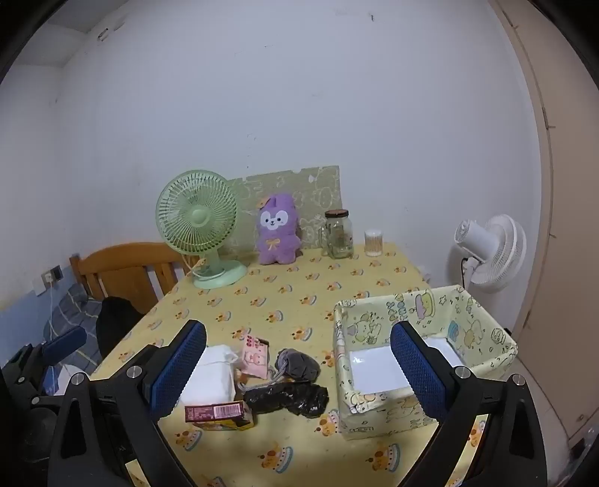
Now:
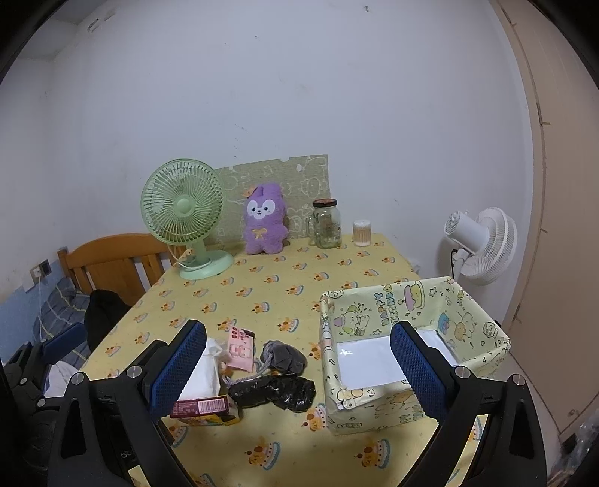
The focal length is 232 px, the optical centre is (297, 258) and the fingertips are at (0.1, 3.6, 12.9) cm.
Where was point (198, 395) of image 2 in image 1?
[215, 400]
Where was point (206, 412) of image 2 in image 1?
[221, 417]
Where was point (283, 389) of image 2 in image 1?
[298, 395]
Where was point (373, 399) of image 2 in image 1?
[384, 403]
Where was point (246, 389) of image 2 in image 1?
[260, 395]
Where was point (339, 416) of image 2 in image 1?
[352, 419]
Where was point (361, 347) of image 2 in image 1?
[374, 355]
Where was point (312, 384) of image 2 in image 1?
[326, 390]
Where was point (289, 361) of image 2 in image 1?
[303, 368]
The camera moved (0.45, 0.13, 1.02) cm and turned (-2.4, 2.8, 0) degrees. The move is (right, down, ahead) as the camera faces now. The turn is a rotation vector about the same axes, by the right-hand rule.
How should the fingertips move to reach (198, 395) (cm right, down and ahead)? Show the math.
In image 1: (215, 400)
Lens distortion: too large to triangulate
Depth ≈ 21.6 cm
Right of the camera ≈ -11.5 cm
Down from the camera ≈ 15.9 cm
From the fingertips = (right, down, depth) − fingertips = (-11.5, 15.9, 21.6) − (0.1, 3.6, 12.9) = (-11.6, 12.3, 8.7) cm
Would closing now pinch that exact spot? no
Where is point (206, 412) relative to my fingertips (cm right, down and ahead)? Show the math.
In image 1: (221, 417)
Lens distortion: too large to triangulate
Depth ≈ 19.1 cm
Right of the camera ≈ -9.7 cm
Down from the camera ≈ 16.3 cm
From the fingertips = (right, down, depth) − fingertips = (-9.7, 16.3, 19.1) − (0.1, 3.6, 12.9) = (-9.8, 12.7, 6.2) cm
Would closing now pinch that exact spot? no
